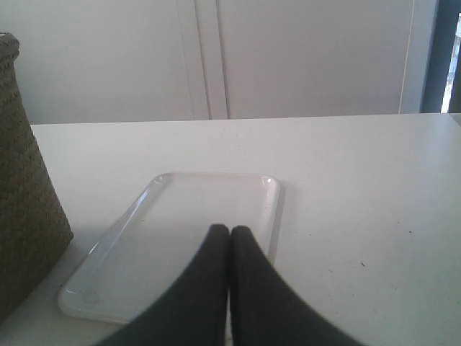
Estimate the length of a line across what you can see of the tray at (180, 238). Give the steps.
Physical size: about 28.6 cm
Edges: (64, 285), (282, 186)
Size in pixels = sqrt((282 - 64)^2 + (285 - 186)^2) = 239 px
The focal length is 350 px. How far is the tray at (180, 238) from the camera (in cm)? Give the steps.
Depth = focal length * physical size / size in pixels = 350 * 28.6 / 239 = 41.9 cm
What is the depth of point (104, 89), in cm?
84.0
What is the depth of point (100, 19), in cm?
76.9
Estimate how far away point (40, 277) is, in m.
0.37
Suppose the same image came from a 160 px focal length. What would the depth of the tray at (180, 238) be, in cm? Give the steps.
Depth = focal length * physical size / size in pixels = 160 * 28.6 / 239 = 19.1 cm
